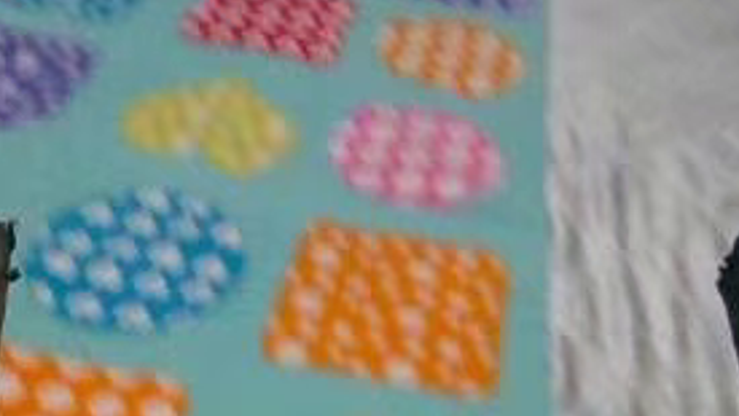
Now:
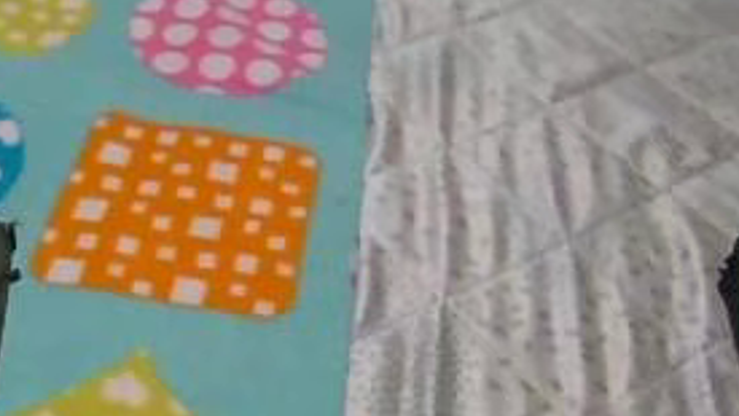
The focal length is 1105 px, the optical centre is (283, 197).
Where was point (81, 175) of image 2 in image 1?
[297, 273]
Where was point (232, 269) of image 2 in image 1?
[438, 355]
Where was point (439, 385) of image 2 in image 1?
out of view
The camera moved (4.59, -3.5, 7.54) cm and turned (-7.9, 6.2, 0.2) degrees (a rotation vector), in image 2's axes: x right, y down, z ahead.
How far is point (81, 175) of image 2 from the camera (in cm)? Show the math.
In image 1: (297, 273)
Lens distortion: small
With the camera's turn undone = (297, 273) rotated by (7.9, -6.2, -0.2) degrees = (177, 120)
Parallax in x = 177 - 81 = 96 px
Pixels from centre = 177 - 283 = -106 px
Depth = (focal length × move right - pixels from centre × move ahead) / parallax = (1105 × 4.59 - (-106) × 7.54) / 96 = (5071.95 - (-799.24)) / 96 = 5871.19 / 96 = 61.2 cm
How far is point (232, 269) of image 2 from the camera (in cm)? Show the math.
In image 1: (438, 355)
Lens distortion: small
With the camera's turn undone = (438, 355) rotated by (7.9, -6.2, -0.2) degrees = (317, 200)
Parallax in x = 317 - 232 = 85 px
Pixels from centre = 317 - 283 = 34 px
Depth = (focal length × move right - pixels from centre × move ahead) / parallax = (1105 × 4.59 - 34 × 7.54) / 85 = (5071.95 - 256.36) / 85 = 4815.59 / 85 = 56.7 cm
